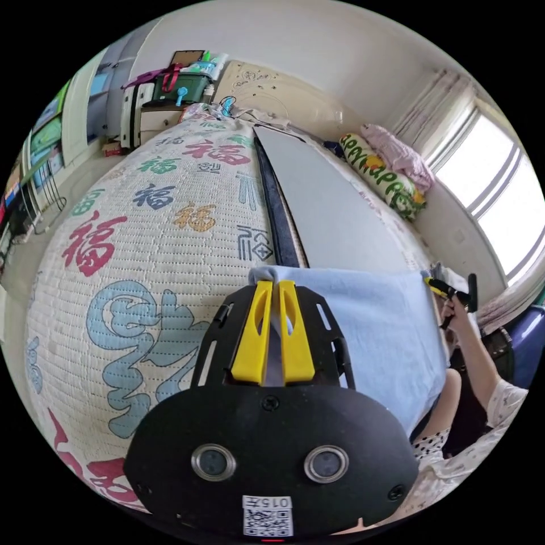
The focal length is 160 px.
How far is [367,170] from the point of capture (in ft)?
5.195

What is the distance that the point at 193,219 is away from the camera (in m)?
0.351

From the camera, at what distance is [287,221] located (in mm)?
462

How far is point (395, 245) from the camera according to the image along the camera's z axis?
759mm

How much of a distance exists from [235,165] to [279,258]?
51.2cm

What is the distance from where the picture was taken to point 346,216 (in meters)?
0.646

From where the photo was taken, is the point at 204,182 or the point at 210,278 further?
the point at 204,182

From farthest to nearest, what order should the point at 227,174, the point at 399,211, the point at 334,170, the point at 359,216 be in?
the point at 399,211 → the point at 334,170 → the point at 359,216 → the point at 227,174

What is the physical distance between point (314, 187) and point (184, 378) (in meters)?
0.837

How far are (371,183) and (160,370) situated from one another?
2.392 m

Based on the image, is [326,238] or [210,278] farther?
[326,238]

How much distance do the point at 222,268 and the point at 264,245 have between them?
0.128 meters

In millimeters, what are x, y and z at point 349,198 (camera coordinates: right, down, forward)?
(441, -461, 803)

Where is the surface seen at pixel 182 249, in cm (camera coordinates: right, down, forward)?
(-19.7, -6.2, 30.7)

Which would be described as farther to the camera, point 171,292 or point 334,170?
point 334,170

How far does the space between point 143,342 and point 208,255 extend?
21.6cm

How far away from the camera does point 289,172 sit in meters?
0.676

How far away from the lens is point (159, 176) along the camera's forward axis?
0.394 m

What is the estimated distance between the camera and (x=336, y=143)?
6.265ft

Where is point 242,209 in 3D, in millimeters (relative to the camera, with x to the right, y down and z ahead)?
(-91, -196, 429)

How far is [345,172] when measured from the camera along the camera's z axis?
4.480ft

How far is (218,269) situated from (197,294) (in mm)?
70

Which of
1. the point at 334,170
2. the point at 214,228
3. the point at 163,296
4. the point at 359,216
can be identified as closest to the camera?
the point at 163,296
